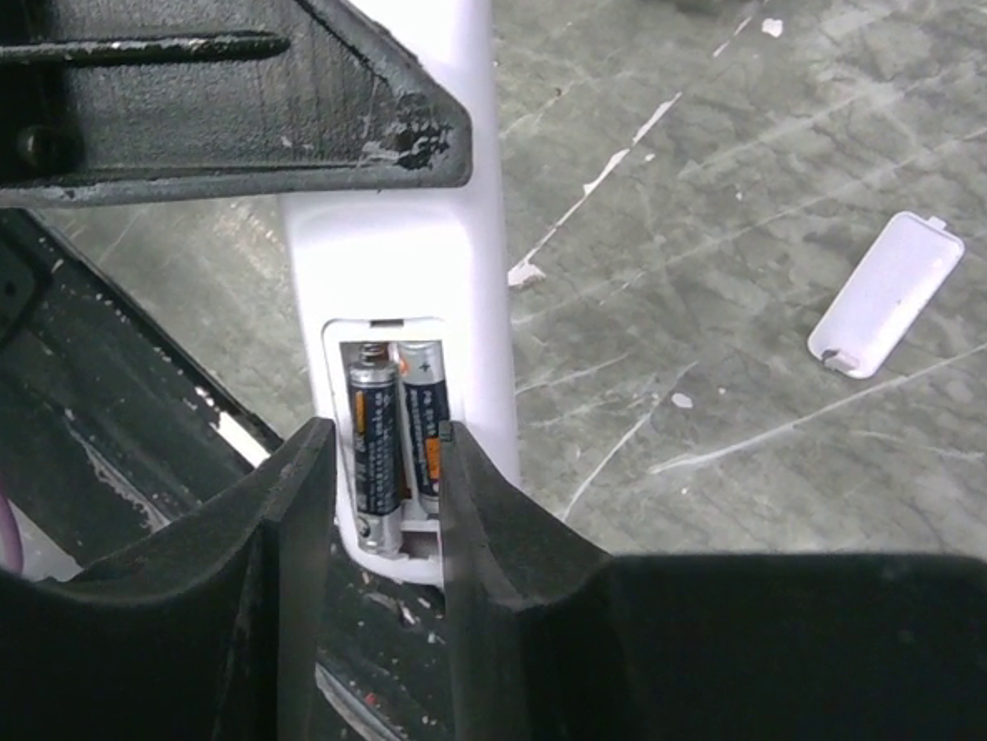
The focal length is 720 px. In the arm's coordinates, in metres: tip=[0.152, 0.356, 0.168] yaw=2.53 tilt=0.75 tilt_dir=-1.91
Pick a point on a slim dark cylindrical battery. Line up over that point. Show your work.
Slim dark cylindrical battery: pixel (369, 374)
Spot straight below the gripper: (383, 427)
Gap right in the picture: about -0.002 m
Gap up in the picture: about 0.012 m
Picture right, in the arm's axes = (cos(yaw), sin(yaw)) = (cos(2.53), sin(2.53)) = (-0.819, 0.574)
Picture up, in the arm's axes = (-sin(yaw), cos(yaw)) = (-0.574, -0.819)
Move = gap right * picture right + gap up * picture up = -0.002 * (-0.819, 0.574) + 0.012 * (-0.574, -0.819) = (-0.005, -0.011) m
Target = tip + move = (0.152, 0.356) + (-0.005, -0.011) = (0.147, 0.345) m
Length of the move = sqrt((-0.005)^2 + (-0.011)^2) = 0.012 m
Already lined up (within 0.02 m)? 0.012 < 0.02, so yes
